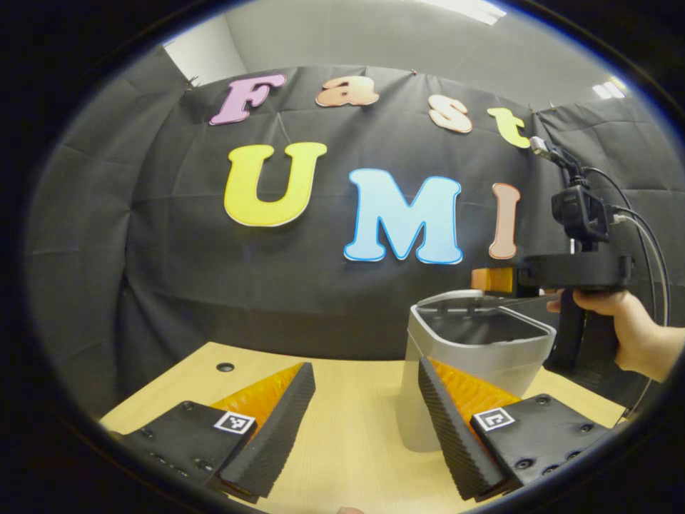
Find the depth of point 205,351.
Somewhere near 64.4 cm.

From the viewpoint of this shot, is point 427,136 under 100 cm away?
yes

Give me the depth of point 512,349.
Maybe 20.9 cm.

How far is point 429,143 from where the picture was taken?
It's 69.6 cm away.

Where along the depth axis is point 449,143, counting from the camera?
Roughly 69.5 cm.

